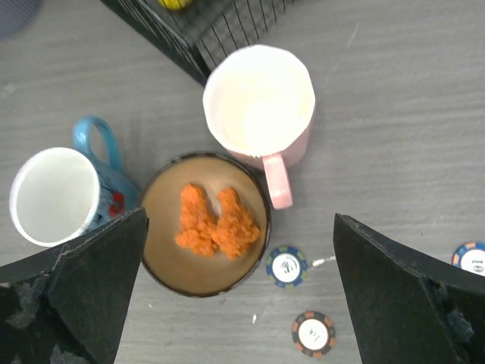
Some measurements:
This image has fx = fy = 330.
Question: Which lies at a smaller distance from the gripper's fingertips, the blue mug or the pink cup?
Answer: pink cup

Question: Based on the image, should the gripper go left or right to retreat from the bowl near x=195, y=276?
Answer: right

Question: Which direction in the image, down or up, should the pink cup be moved toward the bowl near x=195, y=276?
Answer: down

